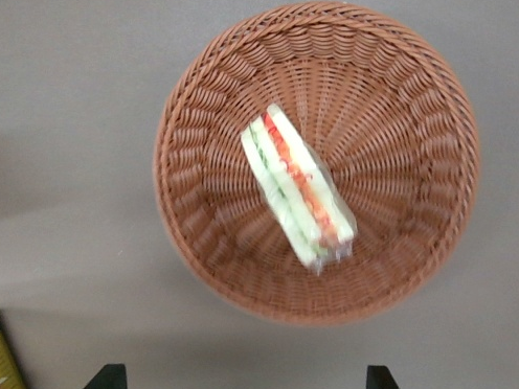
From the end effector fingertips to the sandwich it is 19.1cm.
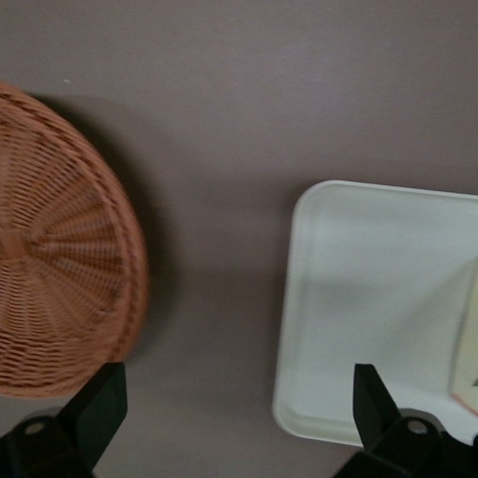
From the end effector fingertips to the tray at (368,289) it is 21.5cm.
